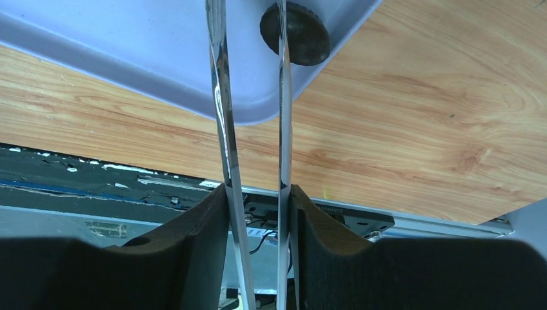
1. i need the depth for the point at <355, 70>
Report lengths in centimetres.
The point at <355, 70> sits 17.1 cm from the camera.
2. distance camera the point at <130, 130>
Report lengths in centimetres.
Relative to the camera, the point at <130, 130> sits at a depth of 21.2 cm.
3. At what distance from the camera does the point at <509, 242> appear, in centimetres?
Looking through the camera, the point at <509, 242> is about 3.4 cm away.
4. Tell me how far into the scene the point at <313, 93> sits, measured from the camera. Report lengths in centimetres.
Looking through the camera, the point at <313, 93> is about 18.5 cm away.
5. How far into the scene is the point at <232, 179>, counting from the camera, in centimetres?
The scene depth at the point at <232, 179> is 12.8 cm.
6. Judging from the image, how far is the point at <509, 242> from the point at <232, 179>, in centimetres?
The distance of the point at <509, 242> from the point at <232, 179> is about 10.5 cm.
